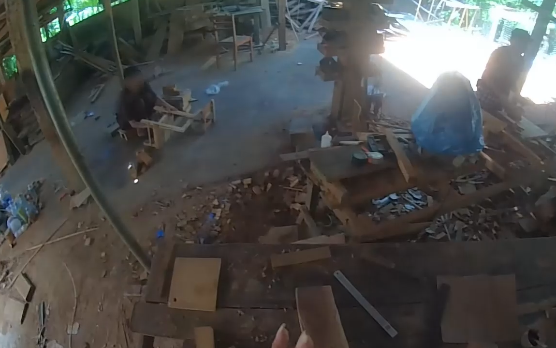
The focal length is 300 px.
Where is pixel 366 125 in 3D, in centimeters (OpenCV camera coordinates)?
(80.3, -46.6, 268.3)

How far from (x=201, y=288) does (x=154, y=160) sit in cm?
209.7

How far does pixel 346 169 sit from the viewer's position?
1.325m

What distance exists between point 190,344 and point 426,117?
4.469 ft

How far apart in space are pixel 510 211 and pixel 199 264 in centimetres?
245.5

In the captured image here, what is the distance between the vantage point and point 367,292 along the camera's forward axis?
954mm

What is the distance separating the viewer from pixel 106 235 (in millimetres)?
2149

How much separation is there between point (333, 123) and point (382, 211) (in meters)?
1.206

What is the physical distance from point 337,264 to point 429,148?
28.62 inches

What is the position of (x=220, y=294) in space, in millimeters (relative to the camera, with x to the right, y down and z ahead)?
(-221, 415, 996)

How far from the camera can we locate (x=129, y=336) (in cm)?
152.9

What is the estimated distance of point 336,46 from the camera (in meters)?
2.581

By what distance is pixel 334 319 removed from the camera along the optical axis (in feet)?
2.782

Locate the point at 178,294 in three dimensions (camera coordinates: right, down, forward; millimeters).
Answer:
(-389, 419, 997)

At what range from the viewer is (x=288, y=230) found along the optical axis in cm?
204.5

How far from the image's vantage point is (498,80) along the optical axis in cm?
182.9

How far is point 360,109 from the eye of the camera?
2.683 metres
